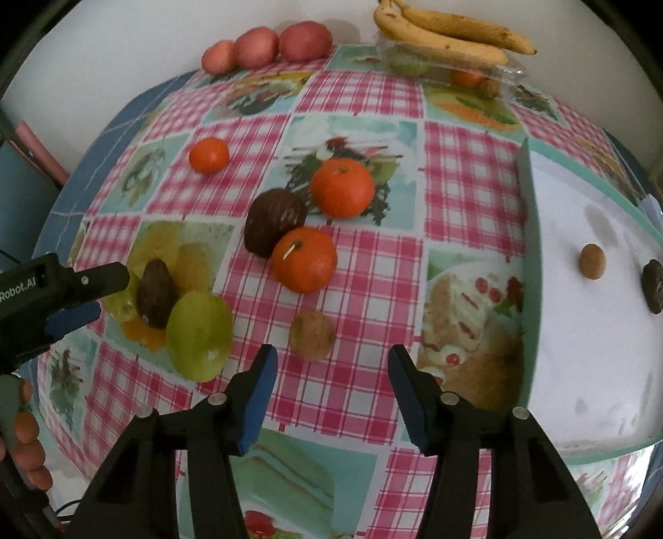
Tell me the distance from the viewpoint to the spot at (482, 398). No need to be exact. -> roughly 5 inches
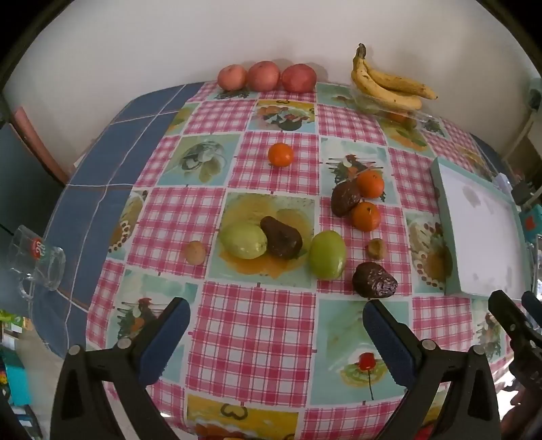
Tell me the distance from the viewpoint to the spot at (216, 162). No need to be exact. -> roughly 11 inches
